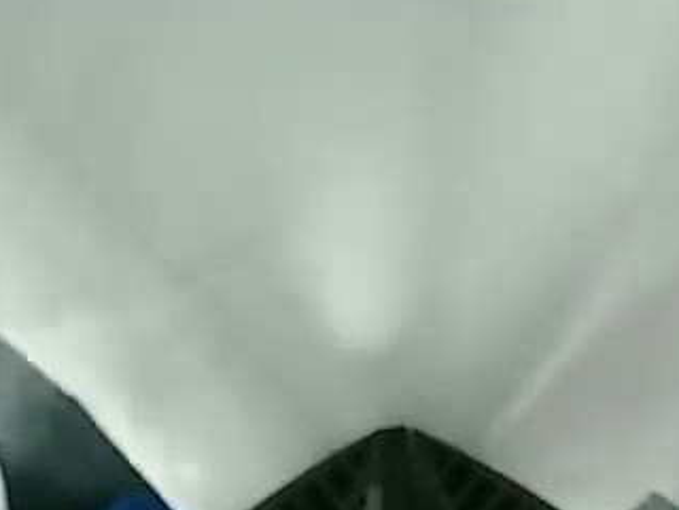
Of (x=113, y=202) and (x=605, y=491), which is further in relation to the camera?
(x=605, y=491)

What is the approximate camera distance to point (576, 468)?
0.144 meters

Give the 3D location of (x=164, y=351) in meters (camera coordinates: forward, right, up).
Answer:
(0.125, -0.022, -0.012)

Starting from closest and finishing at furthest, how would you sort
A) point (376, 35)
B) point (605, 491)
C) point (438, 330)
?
point (376, 35), point (438, 330), point (605, 491)

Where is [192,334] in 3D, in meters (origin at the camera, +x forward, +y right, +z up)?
(0.124, -0.018, -0.010)

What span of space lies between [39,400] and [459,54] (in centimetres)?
6.9

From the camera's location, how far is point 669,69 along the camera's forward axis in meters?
0.108

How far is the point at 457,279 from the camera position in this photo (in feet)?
0.400

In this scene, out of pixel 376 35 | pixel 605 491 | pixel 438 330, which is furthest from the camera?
pixel 605 491

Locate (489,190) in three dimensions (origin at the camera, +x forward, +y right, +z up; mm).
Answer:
(115, 18, 8)

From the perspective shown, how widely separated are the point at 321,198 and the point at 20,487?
0.058 meters

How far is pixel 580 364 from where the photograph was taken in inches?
5.19

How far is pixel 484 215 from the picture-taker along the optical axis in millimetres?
117

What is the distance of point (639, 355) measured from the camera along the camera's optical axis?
13.2cm

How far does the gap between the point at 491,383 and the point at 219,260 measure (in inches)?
1.64

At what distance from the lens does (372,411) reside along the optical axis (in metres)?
0.132

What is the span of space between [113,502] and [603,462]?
0.072 metres

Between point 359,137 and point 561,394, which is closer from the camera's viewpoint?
point 359,137

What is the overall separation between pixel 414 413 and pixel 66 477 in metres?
0.047

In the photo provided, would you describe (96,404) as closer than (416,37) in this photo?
No

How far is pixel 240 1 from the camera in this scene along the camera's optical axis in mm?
101

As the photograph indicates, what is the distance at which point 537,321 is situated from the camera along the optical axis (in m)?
0.127

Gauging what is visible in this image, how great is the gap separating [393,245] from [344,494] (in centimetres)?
3.1
